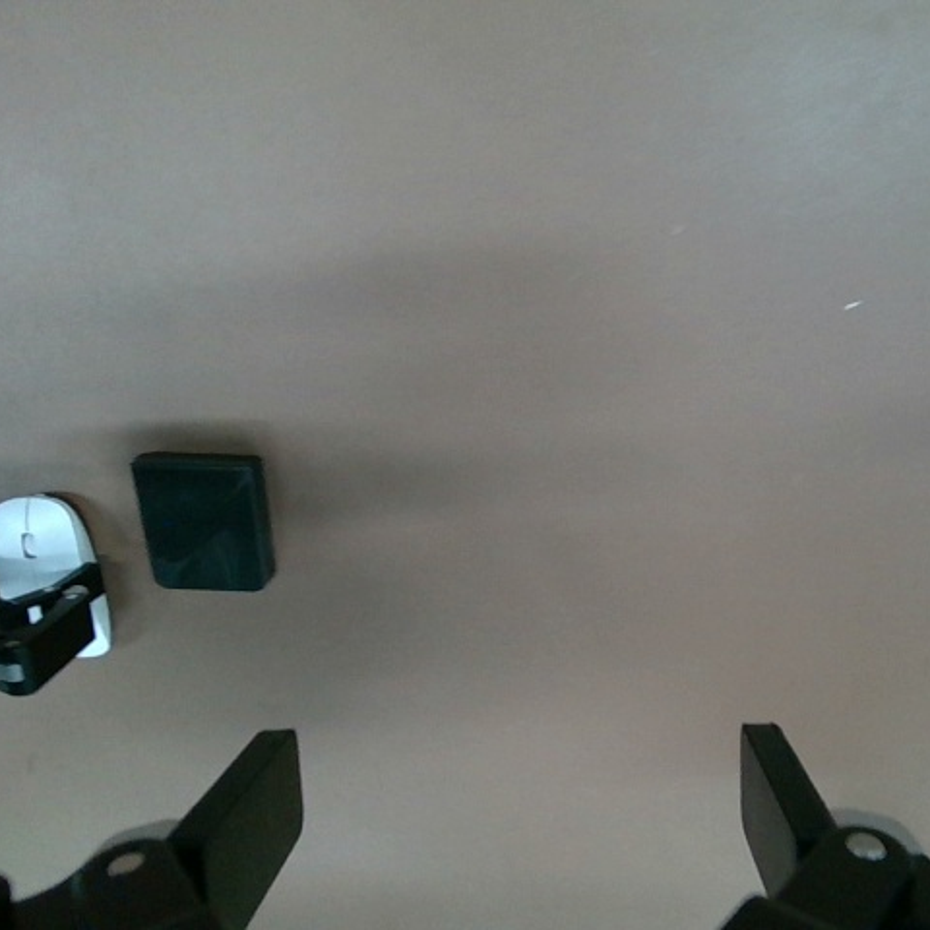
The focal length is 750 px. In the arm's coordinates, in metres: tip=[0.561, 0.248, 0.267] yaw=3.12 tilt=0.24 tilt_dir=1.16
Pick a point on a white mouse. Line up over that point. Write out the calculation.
White mouse: pixel (37, 537)
Where the gripper would land: (590, 416)
Offset right in the picture ≈ -0.327 m
Offset up in the picture ≈ -0.073 m
Picture right, in the arm's axes = (cos(yaw), sin(yaw)) = (cos(3.12), sin(3.12)) = (-1.000, 0.022)
Picture up, in the arm's axes = (-sin(yaw), cos(yaw)) = (-0.022, -1.000)
Move = offset right × picture right + offset up × picture up = -0.327 × (-1.000, 0.022) + (-0.073) × (-0.022, -1.000) = (0.329, 0.066) m
Target = tip + move = (0.561, 0.248) + (0.329, 0.066) = (0.890, 0.314) m
Distance to move = √(0.329² + 0.066²) = 0.336 m
Lined up to begin with (within 0.02 m)? 0.336 ≥ 0.02, so no
